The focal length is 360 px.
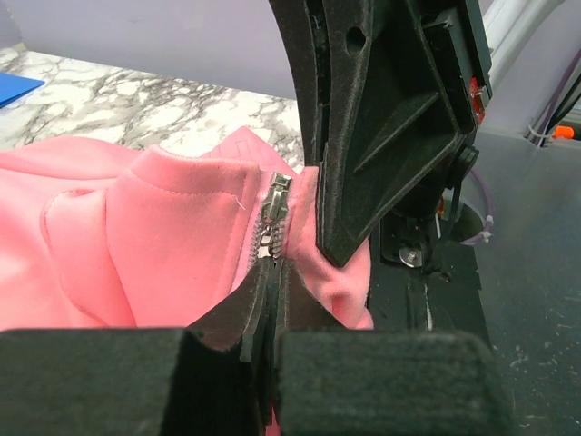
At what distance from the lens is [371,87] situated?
137 mm

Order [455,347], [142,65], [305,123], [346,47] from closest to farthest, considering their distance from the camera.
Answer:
[455,347], [346,47], [305,123], [142,65]

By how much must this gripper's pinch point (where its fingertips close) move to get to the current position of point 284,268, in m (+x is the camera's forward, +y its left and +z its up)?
(-0.023, -0.004, 0.003)

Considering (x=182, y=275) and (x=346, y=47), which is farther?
(x=182, y=275)

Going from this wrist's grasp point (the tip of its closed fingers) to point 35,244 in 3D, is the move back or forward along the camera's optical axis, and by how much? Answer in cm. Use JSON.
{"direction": "forward", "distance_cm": 10.7}

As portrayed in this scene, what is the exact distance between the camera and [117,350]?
0.033 metres

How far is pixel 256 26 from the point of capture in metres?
0.627

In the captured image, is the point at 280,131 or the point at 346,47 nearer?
the point at 346,47

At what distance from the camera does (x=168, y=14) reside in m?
0.641

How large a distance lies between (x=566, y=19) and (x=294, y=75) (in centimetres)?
62.1

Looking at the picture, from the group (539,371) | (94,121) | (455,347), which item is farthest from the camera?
(94,121)

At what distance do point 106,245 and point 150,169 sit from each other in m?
0.050

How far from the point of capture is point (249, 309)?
9.0 cm

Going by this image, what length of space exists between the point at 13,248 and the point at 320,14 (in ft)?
0.890

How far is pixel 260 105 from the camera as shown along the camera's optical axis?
0.641 meters

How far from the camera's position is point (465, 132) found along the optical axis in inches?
6.09

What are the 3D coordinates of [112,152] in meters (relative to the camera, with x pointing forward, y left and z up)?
(0.374, 0.192, 0.074)

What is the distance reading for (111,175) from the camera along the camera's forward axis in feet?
1.158

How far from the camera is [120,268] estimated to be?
16.8 centimetres

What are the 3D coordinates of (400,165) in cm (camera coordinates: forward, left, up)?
(15.5, -4.7, 2.5)

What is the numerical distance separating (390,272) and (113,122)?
47.3cm

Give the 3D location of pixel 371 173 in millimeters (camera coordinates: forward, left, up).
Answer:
(144, -32, 20)

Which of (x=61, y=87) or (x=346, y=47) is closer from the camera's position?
(x=346, y=47)

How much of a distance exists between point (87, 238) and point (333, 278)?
117 millimetres

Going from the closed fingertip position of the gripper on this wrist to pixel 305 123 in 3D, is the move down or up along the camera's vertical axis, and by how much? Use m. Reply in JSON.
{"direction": "up", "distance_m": 0.059}

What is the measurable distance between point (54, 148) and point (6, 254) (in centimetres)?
13.9

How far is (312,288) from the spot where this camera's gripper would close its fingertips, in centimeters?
1.8
